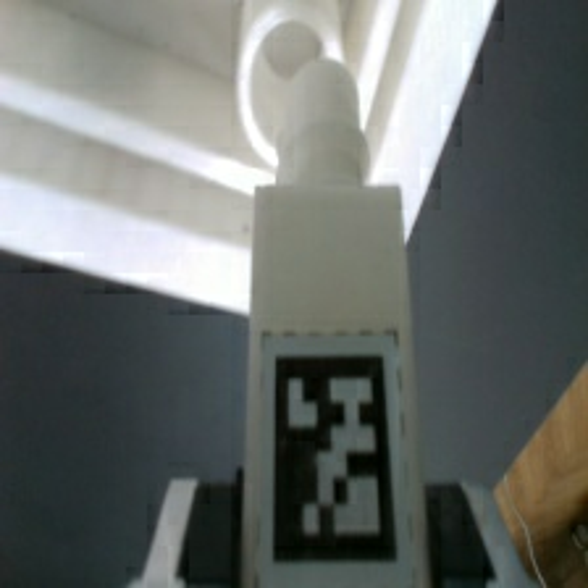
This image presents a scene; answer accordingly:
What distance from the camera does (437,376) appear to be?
9.73 inches

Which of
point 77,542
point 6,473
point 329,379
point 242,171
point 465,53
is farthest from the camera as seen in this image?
point 77,542

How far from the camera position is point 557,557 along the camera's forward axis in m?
2.066

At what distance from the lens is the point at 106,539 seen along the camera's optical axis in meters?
0.316

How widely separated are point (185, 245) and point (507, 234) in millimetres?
152

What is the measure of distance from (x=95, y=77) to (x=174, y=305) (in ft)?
0.285

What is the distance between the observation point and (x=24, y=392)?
0.776 ft

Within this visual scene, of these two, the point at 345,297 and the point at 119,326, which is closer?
the point at 345,297

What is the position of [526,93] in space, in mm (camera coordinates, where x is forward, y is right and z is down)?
(170, 93, -45)

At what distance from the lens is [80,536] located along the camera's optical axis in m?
0.312

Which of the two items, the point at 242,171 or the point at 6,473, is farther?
the point at 6,473

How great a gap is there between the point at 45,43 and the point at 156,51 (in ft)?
0.112

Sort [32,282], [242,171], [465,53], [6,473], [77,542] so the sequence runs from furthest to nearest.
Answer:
[77,542] → [6,473] → [32,282] → [242,171] → [465,53]

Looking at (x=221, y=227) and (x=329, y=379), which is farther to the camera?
(x=221, y=227)

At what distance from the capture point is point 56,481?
0.278m

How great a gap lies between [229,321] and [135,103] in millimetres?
93

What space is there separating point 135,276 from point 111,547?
0.214 m

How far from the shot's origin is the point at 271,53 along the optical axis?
15.1 cm

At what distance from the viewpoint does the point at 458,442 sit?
0.278 m

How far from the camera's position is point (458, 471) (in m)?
0.295

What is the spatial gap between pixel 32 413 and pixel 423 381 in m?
0.232

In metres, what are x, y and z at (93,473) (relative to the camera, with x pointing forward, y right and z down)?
(0.276, -0.136, 0.069)

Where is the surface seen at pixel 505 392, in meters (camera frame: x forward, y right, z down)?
(0.257, 0.128, 0.036)
